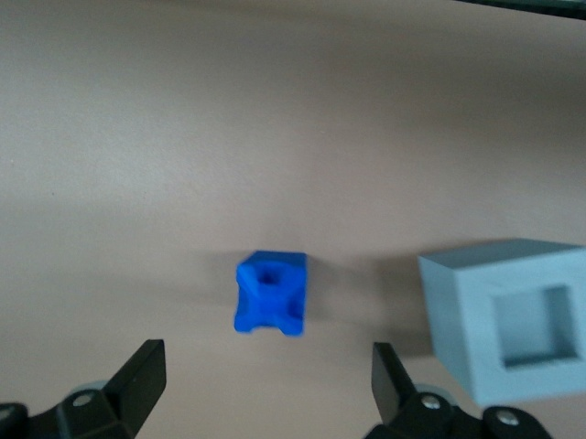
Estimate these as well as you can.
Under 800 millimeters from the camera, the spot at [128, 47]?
yes
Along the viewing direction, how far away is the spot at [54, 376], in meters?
~0.32 meters
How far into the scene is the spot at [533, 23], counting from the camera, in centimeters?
~30 centimeters
